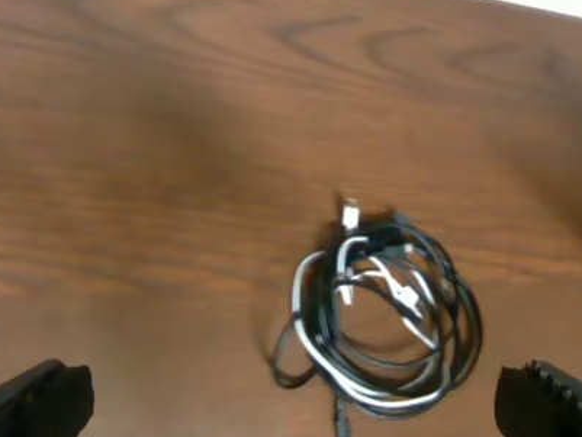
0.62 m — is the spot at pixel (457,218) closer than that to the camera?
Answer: Yep.
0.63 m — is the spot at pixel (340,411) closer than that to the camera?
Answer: Yep.
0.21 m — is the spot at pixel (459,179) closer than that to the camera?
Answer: Nope.
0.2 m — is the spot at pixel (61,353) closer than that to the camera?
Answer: Nope.
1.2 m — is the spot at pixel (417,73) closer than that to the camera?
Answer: Yep.
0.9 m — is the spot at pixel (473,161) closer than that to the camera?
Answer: Yep.
